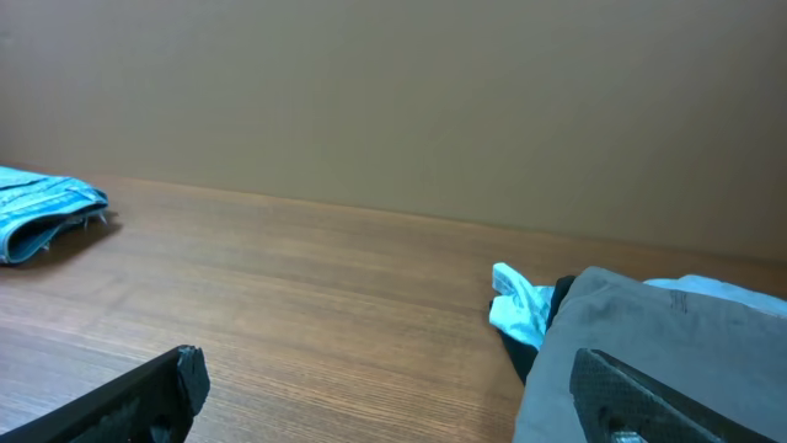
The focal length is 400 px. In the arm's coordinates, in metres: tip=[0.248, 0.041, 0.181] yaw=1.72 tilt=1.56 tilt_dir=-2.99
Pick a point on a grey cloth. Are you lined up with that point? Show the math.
Grey cloth: pixel (706, 343)
Where the gripper would land if lowered straight down: below the picture
Offset right in the picture ~ 0.282 m
Offset up in the picture ~ 0.198 m
Picture right, in the arm's axes = (cos(yaw), sin(yaw)) = (cos(1.72), sin(1.72)) = (-0.149, 0.989)
Picture up, in the arm's axes = (-sin(yaw), cos(yaw)) = (-0.989, -0.149)
Move = offset right * picture right + offset up * picture up = 0.282 * (-0.149, 0.989) + 0.198 * (-0.989, -0.149) = (-0.238, 0.249) m
Target = tip + move = (0.248, 0.041) + (-0.238, 0.249) = (0.010, 0.290) m
Length of the move = sqrt((-0.238)**2 + 0.249**2) = 0.344 m
Lined up (within 0.02 m)? 0.344 >= 0.02, so no
